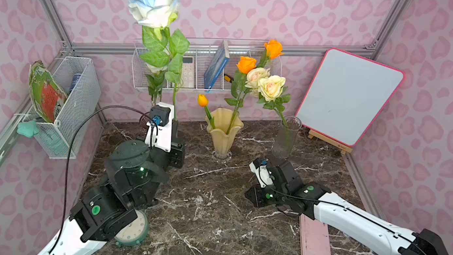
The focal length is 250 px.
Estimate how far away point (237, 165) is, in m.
1.06
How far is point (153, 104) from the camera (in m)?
0.94
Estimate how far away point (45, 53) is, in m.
0.85
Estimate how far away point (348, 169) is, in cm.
104.8
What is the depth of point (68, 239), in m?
0.39
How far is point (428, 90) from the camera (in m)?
0.78
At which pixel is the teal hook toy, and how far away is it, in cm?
(28, 128), 63.7 cm
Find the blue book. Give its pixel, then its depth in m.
(215, 69), 0.912 m
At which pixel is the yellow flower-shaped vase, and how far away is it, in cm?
(222, 140), 94.0 cm
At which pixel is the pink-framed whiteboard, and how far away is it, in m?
(343, 99), 0.926 m
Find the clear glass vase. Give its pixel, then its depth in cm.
(290, 124), 100.2 cm
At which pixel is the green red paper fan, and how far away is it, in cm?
(47, 95), 76.9 cm
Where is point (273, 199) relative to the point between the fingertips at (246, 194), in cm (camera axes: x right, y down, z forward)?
5.7, -1.6, -13.1
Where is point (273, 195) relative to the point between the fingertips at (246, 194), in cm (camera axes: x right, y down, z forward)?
5.7, -2.8, -13.3
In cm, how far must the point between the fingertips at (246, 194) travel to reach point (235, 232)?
15.4
